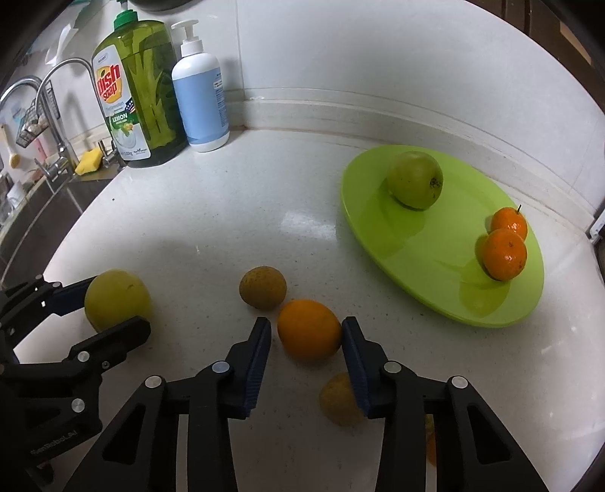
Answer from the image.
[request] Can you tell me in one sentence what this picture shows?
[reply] Black robot grippers reach over a white kitchen counter with scattered fruit, a green plate of fruit, and two pump bottles near a sink.
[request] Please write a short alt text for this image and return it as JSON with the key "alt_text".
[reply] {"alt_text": "Black grippers around an orange on a white counter, with a green plate of fruit and pump bottles behind"}
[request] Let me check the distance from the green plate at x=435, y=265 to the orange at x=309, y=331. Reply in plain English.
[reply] The orange at x=309, y=331 lies at a distance from the green plate at x=435, y=265 of about 112 mm.
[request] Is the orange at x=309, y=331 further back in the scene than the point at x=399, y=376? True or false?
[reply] True
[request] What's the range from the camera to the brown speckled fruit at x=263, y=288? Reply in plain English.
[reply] The depth of the brown speckled fruit at x=263, y=288 is 131 mm.
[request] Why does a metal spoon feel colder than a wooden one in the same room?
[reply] Metal conducts heat away from your hand faster than wood does.
